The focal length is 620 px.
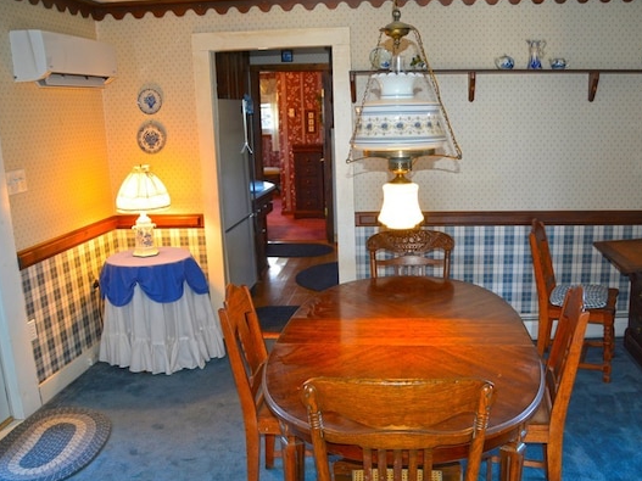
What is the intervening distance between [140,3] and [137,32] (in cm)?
19

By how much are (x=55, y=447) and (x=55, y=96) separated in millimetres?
1988

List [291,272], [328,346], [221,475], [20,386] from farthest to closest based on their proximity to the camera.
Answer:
1. [291,272]
2. [20,386]
3. [221,475]
4. [328,346]

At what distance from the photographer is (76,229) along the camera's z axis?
3.96m

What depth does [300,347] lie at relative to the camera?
7.93ft

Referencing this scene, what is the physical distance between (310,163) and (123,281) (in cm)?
530

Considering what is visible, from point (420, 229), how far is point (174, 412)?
177cm

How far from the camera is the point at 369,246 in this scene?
349cm

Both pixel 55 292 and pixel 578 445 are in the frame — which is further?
pixel 55 292

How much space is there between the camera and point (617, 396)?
3397 millimetres

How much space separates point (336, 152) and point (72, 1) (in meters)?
1.88

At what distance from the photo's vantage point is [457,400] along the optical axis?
1574 millimetres

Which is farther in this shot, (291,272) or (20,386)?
(291,272)

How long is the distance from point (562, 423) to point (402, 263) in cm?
141

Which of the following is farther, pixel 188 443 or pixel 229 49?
pixel 229 49

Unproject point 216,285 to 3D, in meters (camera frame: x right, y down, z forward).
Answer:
(-0.75, 0.32, 4.46)

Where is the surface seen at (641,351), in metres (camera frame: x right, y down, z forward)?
(1.96, 0.68, 3.72)

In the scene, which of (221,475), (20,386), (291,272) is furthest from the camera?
(291,272)

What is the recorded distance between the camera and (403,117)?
1752mm

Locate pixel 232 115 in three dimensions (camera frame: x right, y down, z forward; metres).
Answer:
(-0.69, -0.98, 4.88)

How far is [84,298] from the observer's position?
4.07m

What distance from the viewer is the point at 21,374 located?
135 inches

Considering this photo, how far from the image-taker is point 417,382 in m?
1.57
